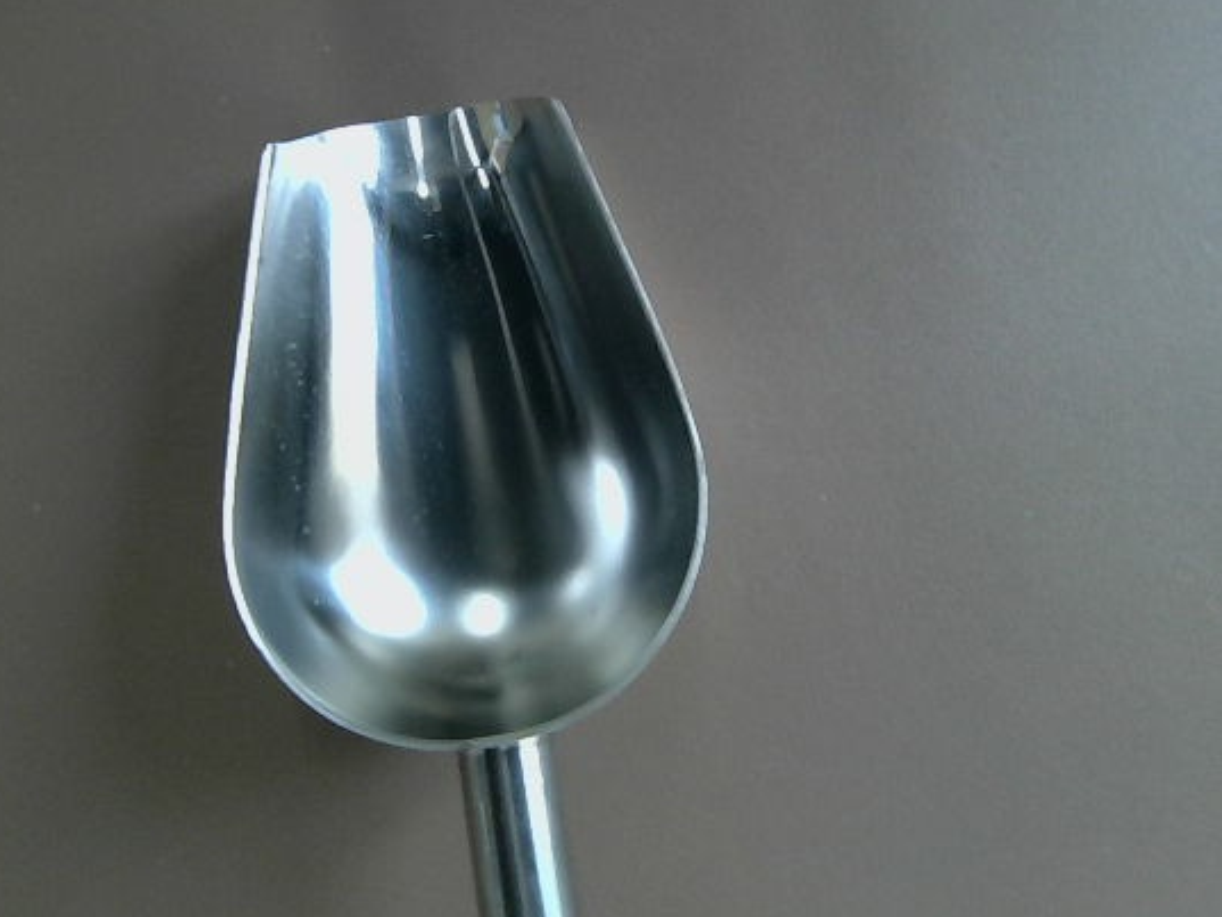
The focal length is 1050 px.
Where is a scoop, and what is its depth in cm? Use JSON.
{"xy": [467, 504], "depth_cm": 23.3}
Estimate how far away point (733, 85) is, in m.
0.26
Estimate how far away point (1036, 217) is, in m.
0.25
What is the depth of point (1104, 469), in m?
0.24
